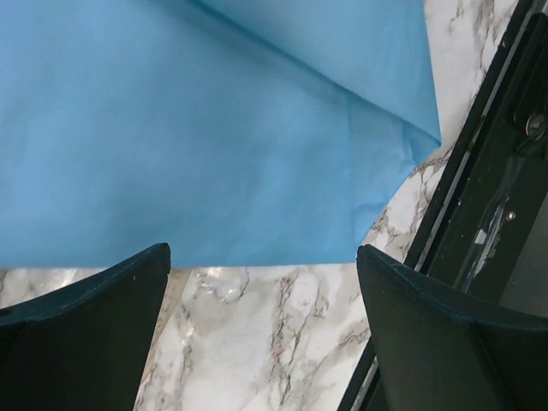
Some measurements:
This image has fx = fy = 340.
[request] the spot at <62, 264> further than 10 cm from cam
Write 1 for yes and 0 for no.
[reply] 1
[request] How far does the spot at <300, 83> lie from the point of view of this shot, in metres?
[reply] 0.203 m.
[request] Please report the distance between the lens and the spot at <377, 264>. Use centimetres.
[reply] 12.2 cm.
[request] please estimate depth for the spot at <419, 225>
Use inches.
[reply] 12.9 in.
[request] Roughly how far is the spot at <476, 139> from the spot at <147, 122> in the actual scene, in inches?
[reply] 12.5 in.
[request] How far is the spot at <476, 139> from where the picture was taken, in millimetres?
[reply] 336 mm.
